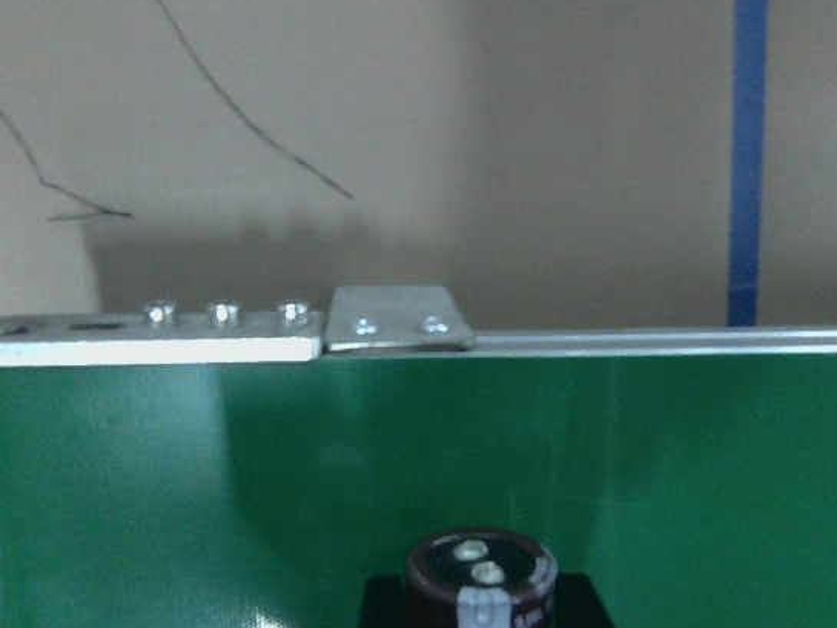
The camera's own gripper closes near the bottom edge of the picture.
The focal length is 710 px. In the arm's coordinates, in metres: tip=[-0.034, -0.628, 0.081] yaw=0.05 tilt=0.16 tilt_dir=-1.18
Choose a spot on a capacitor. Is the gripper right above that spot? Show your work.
Capacitor: at (467, 582)
Spot straight below the gripper: (476, 618)
Gap right in the picture ≈ -0.004 m
Gap up in the picture ≈ 0.022 m
Picture right, in the arm's axes = (cos(yaw), sin(yaw)) = (cos(0.05), sin(0.05)) = (0.999, 0.050)
Picture up, in the arm's axes = (-sin(yaw), cos(yaw)) = (-0.050, 0.999)
Move = gap right * picture right + gap up * picture up = -0.004 * (0.999, 0.050) + 0.022 * (-0.050, 0.999) = (-0.005, 0.022) m
Target = tip + move = (-0.034, -0.628) + (-0.005, 0.022) = (-0.039, -0.606) m
Distance to move = sqrt((-0.005)^2 + 0.022^2) = 0.023 m
Lined up (within 0.02 m)? 0.023 >= 0.02, so no
